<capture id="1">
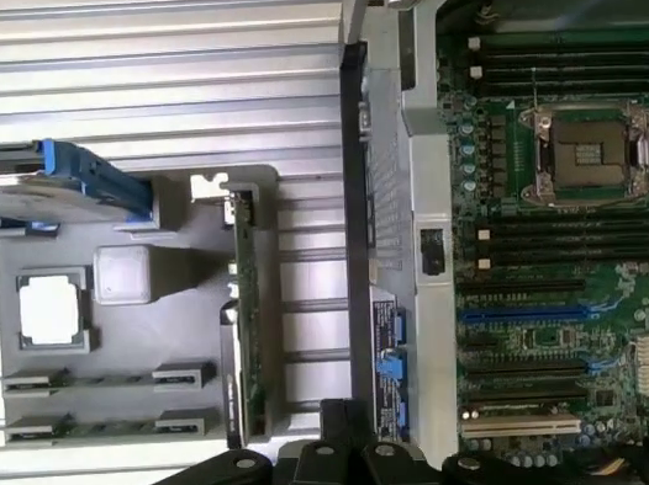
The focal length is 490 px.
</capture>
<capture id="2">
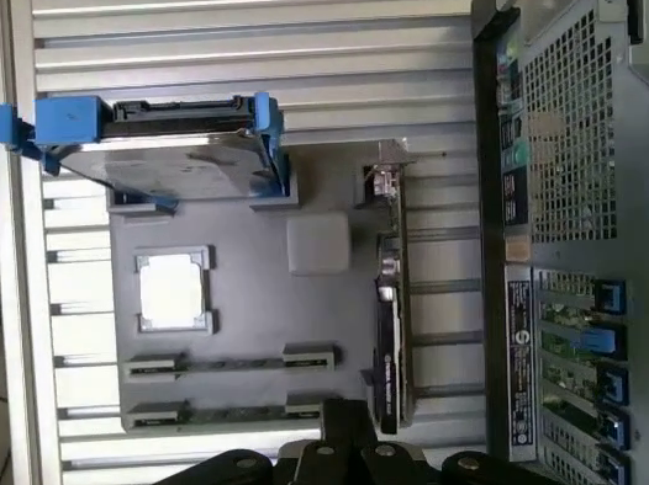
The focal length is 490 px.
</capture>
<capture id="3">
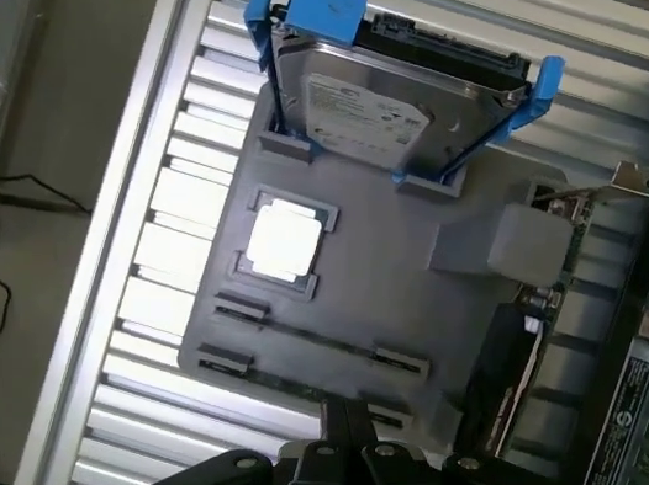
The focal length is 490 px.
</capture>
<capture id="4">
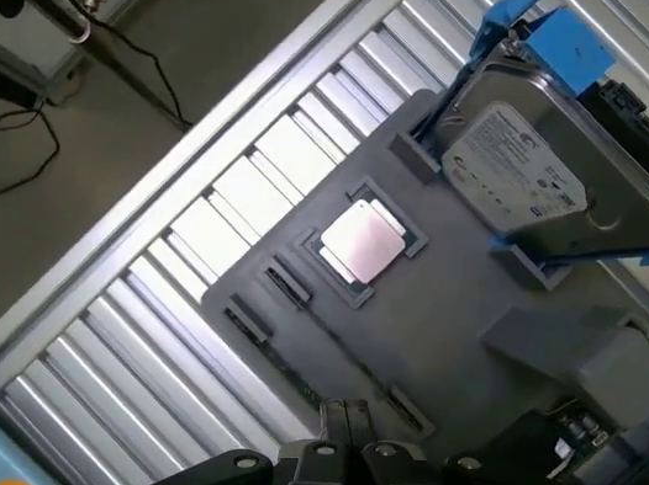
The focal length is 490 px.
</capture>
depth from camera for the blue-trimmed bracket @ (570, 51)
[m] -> 0.17
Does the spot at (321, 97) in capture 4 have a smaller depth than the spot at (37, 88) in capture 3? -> yes
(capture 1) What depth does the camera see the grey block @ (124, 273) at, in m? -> 0.23
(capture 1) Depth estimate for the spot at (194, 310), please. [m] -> 0.36
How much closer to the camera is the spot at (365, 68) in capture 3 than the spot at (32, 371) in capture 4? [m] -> 0.13
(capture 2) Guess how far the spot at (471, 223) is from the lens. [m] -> 0.37
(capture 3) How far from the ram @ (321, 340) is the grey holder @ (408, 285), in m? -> 0.07
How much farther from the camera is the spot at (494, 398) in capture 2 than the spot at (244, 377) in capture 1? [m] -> 0.05
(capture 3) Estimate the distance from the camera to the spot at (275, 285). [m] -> 0.32
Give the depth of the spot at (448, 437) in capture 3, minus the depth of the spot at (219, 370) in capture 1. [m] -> -0.07
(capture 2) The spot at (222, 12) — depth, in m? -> 0.37
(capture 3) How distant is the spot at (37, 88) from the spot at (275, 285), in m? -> 1.14
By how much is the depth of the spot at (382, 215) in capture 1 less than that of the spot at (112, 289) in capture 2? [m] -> 0.06
